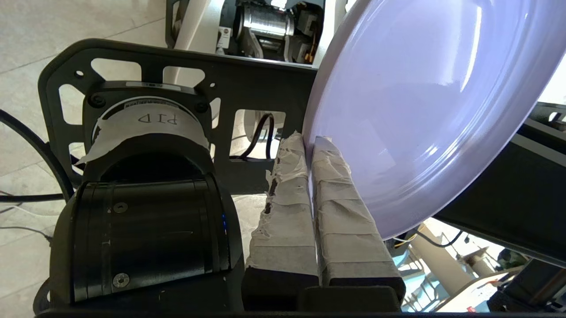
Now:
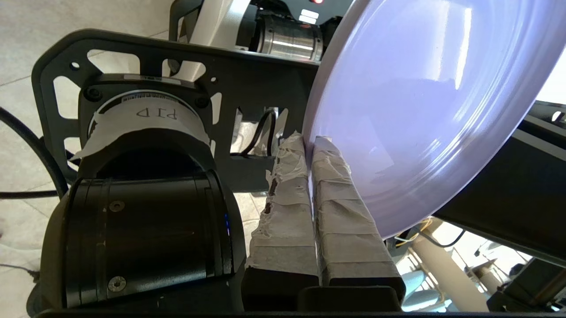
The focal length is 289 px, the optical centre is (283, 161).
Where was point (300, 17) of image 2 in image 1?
[273, 2]
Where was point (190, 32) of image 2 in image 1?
[182, 19]
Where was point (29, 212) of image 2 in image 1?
[47, 180]
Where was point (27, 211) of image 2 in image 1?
[45, 178]
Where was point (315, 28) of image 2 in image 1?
[289, 14]
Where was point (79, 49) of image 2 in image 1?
moved
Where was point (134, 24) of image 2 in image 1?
[137, 11]
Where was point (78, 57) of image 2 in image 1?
moved
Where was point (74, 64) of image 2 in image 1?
moved
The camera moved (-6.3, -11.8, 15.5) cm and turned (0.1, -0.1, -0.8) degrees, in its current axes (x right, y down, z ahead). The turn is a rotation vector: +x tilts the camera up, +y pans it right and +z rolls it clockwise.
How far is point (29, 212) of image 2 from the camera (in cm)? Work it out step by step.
Match in image 1: (47, 180)
Lens distortion: small
With the camera's turn undone = (47, 180) rotated by (-0.1, 0.1, 0.8) degrees = (48, 177)
Shift in y = 177 - 212 = -35 px
Pixels from centre = 177 - 161 = 16 px
Depth = (focal length * move down - pixels from centre * move ahead) / shift = (289 * (-11.8) - 16 * 15.5) / (-35) = (-3410.2 - 248) / (-35) = -3658.2 / (-35) = 104.5 cm
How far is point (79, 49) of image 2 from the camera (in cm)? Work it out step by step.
Match in image 1: it moved, so can't triangulate
Depth by eye ≈ 20.4 cm
